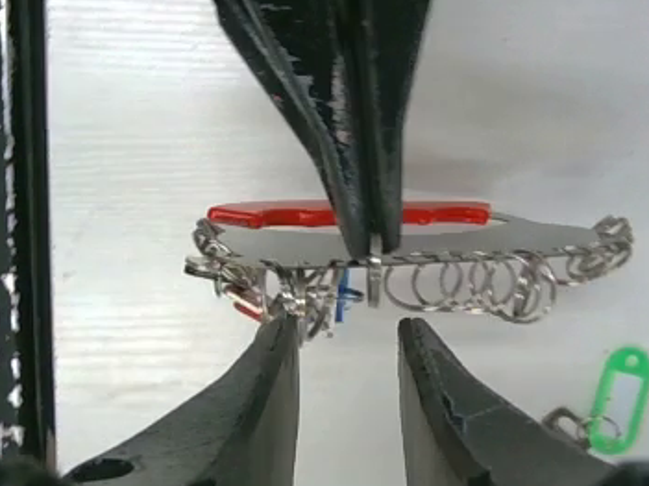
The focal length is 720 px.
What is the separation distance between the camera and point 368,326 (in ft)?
1.014

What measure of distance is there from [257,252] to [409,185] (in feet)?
0.430

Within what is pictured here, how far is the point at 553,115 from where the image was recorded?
30.2 centimetres

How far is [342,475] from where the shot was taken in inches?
12.37

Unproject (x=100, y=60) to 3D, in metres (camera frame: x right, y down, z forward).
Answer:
(-0.092, -0.075, 0.301)

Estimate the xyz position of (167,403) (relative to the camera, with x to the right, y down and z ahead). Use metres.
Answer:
(-0.067, 0.069, 0.312)

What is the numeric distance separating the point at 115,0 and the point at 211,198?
0.089 meters

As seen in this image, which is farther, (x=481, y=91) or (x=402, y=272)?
(x=481, y=91)

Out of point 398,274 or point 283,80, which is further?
point 398,274

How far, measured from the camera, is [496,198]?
0.304 meters

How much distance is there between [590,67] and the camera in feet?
0.985

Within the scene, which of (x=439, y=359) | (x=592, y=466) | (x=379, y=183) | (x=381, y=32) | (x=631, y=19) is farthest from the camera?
(x=631, y=19)

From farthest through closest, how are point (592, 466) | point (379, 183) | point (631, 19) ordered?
point (631, 19)
point (379, 183)
point (592, 466)

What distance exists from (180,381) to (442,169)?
0.472ft

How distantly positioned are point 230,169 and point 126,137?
4.5 cm

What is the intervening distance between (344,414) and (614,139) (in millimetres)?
166

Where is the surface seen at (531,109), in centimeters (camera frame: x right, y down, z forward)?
(8.8, -5.6, 30.2)

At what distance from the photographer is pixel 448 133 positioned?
30.2cm

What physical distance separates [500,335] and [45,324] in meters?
0.194

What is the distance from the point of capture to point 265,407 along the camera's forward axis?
9.6cm

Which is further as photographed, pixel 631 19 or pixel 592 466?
pixel 631 19

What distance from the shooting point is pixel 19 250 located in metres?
0.306

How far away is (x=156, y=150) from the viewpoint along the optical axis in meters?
0.304
